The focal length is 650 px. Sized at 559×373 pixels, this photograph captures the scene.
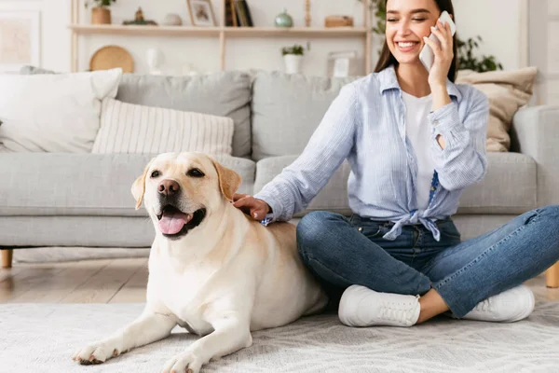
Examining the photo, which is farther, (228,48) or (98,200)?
(228,48)

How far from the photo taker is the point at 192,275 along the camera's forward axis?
1471 mm

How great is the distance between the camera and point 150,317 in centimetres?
148

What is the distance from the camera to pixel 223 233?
1514 millimetres

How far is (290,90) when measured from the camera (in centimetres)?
300

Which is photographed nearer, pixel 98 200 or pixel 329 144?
pixel 329 144

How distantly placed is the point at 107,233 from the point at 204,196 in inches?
39.9

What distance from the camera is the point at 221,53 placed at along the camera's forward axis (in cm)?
502

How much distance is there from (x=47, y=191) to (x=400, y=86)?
4.26 ft

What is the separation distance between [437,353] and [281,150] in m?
1.65

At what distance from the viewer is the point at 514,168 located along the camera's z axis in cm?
240

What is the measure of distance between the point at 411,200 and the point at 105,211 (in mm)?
1132

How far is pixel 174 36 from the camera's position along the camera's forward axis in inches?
204

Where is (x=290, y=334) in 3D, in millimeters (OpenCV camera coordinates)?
(26, 360, 1577)

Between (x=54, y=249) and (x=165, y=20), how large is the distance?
2395 millimetres

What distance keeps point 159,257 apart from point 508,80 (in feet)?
6.99

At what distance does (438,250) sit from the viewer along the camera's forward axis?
1.82 m

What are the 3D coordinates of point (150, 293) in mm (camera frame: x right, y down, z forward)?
(-301, 249, 1510)

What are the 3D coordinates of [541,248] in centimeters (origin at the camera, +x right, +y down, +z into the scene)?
(66, 16, 163)

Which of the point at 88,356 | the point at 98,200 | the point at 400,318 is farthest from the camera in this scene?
the point at 98,200

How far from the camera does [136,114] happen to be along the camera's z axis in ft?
9.21

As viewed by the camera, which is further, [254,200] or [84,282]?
[84,282]

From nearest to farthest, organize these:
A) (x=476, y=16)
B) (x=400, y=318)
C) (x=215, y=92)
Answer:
(x=400, y=318) < (x=215, y=92) < (x=476, y=16)
